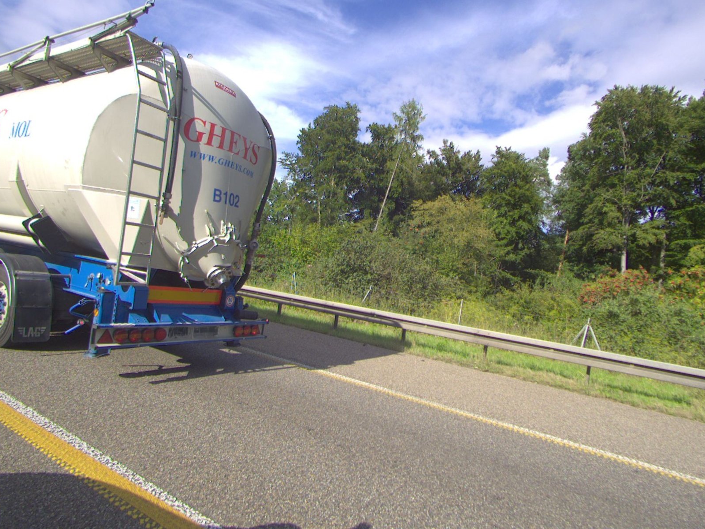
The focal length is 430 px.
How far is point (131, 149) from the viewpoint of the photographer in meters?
4.63

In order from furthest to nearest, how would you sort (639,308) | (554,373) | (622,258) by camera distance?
(622,258) → (639,308) → (554,373)

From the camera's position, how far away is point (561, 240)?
204ft

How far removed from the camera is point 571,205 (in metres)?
53.4

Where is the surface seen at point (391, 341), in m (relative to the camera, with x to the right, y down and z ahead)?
(0.92, 1.77, 10.24)

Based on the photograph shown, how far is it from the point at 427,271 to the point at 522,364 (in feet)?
29.9

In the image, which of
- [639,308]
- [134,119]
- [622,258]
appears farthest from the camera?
[622,258]

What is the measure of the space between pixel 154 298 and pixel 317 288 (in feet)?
52.1

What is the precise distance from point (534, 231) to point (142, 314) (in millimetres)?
56400

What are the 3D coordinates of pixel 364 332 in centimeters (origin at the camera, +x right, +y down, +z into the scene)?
(32, 176, 1164)

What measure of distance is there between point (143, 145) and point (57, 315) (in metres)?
2.60

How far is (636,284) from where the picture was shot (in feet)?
53.0

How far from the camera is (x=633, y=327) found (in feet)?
45.3

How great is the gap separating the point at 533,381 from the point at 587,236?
2111 inches

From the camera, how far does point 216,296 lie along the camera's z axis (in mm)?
5737

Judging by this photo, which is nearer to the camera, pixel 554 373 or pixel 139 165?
pixel 139 165

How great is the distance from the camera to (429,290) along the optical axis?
59.5 ft

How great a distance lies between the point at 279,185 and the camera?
5.83m

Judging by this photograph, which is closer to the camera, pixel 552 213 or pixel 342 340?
pixel 342 340

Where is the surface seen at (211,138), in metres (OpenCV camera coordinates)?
(-1.56, -1.35, 4.95)

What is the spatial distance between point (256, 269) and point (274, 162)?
4.69 ft

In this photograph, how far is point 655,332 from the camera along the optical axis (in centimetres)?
1354

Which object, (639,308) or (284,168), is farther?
(639,308)
